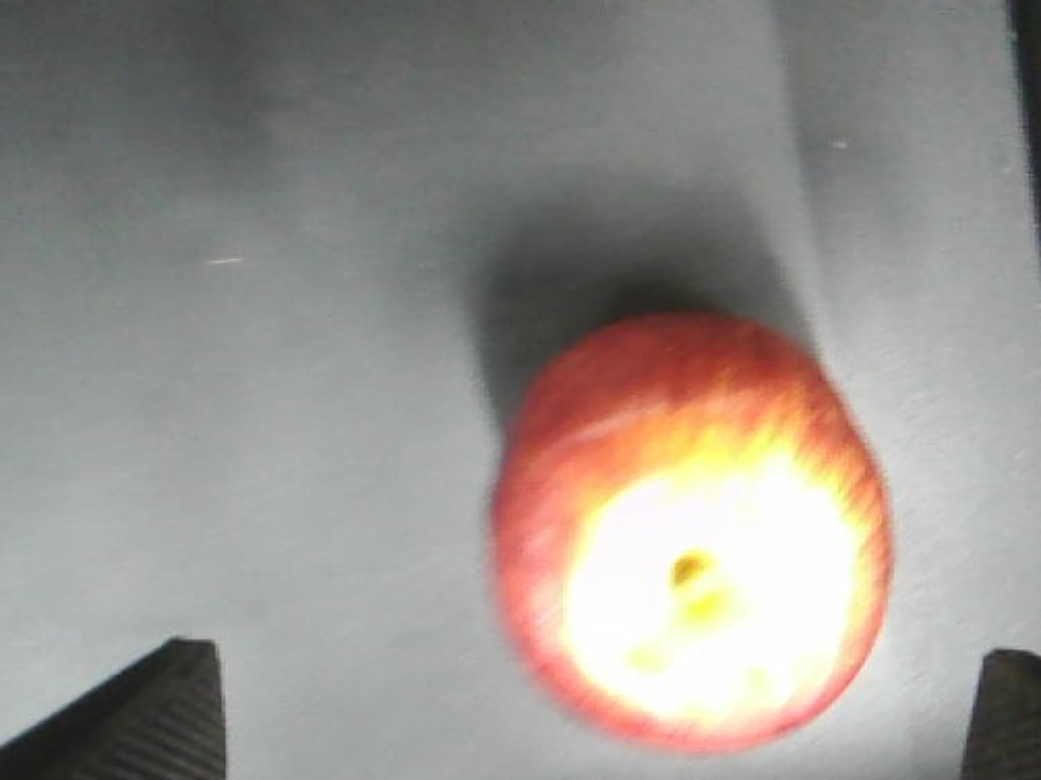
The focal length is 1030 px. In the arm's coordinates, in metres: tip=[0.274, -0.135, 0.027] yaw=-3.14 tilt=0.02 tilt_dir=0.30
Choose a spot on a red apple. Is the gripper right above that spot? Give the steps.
Red apple: at (692, 528)
Spot straight below the gripper: (626, 538)
Offset right in the image: about 0.010 m
Offset up in the image: about 0.002 m
Image right, in the arm's axes = (cos(yaw), sin(yaw)) = (cos(-3.14), sin(-3.14)) = (-1.000, -0.002)
Image up, in the arm's axes = (-sin(yaw), cos(yaw)) = (0.002, -1.000)
Move = offset right * image right + offset up * image up = 0.010 * (-1.000, -0.002) + 0.002 * (0.002, -1.000) = (-0.010, -0.002) m
Target = tip + move = (0.274, -0.135) + (-0.010, -0.002) = (0.264, -0.137) m
Length of the move = sqrt((-0.010)^2 + (-0.002)^2) = 0.010 m
Lined up (within 0.02 m)? 0.010 < 0.02, so yes
